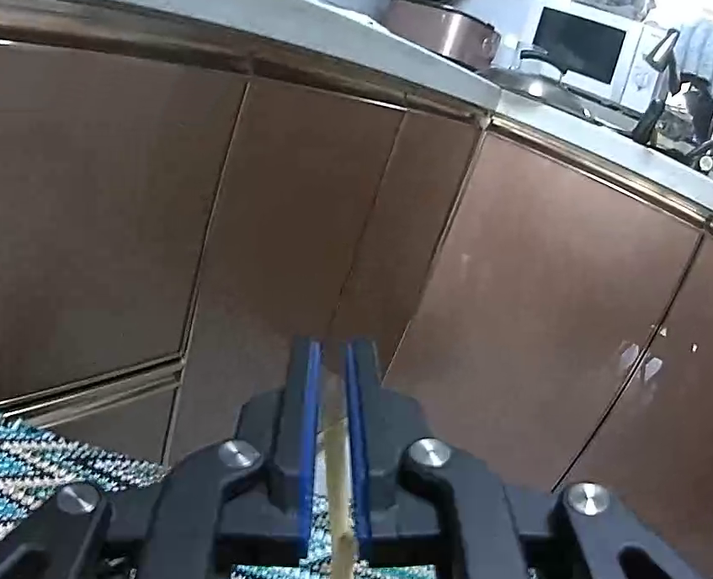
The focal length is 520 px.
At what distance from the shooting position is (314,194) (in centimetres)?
58.0

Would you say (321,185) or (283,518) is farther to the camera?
(321,185)

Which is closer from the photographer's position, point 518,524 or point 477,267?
point 518,524

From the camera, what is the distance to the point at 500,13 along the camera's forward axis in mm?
1333

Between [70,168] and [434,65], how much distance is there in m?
0.488

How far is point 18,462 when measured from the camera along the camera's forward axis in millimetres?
283

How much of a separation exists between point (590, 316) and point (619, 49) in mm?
783

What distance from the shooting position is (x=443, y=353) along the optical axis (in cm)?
103.4

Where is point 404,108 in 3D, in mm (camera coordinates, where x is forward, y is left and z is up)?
(642, -64, 233)

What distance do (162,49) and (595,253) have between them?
2.502 ft

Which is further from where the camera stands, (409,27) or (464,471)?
(409,27)

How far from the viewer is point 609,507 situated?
0.069 meters

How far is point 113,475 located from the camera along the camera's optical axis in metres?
0.313

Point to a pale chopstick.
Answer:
(339, 501)

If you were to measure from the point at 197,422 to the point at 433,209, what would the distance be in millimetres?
527

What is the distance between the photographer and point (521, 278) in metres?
0.916

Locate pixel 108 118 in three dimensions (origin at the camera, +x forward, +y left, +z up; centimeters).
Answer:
(32.1, 17.6, 11.7)

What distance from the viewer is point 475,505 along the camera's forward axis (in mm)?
69
